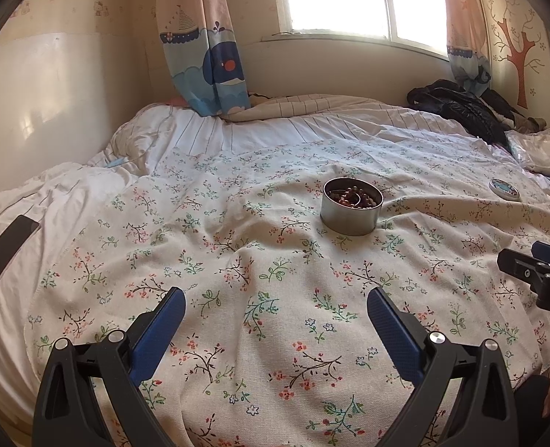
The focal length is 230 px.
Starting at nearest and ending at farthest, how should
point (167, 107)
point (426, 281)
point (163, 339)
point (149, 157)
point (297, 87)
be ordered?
point (163, 339) → point (426, 281) → point (149, 157) → point (167, 107) → point (297, 87)

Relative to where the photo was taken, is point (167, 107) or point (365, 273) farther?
point (167, 107)

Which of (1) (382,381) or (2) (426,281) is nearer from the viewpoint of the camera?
(1) (382,381)

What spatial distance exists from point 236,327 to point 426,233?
305 mm

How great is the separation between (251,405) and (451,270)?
10.94 inches

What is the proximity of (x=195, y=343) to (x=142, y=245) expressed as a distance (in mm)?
190

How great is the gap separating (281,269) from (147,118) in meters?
0.806

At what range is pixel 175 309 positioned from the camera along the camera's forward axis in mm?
99

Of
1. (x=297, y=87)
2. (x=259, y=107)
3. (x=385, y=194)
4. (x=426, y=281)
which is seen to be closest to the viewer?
(x=426, y=281)

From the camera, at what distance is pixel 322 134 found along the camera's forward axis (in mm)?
711

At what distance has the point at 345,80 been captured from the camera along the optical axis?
3.282 feet

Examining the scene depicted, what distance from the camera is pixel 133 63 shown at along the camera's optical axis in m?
0.793

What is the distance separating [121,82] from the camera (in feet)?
2.383

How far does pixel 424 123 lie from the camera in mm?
724

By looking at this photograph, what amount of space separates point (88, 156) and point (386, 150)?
100.7 centimetres

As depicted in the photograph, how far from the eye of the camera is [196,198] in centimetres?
40.9

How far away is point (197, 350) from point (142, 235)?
23.1 centimetres

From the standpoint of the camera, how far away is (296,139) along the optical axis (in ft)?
2.320

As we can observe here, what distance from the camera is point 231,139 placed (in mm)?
778

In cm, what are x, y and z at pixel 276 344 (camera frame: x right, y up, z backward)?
(0.1, -10.3, -17.3)

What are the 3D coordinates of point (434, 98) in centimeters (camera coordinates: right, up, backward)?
(76.7, 60.6, -75.6)

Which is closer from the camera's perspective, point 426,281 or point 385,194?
point 426,281

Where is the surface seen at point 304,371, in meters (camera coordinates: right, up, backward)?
(0.024, -0.119, -0.152)
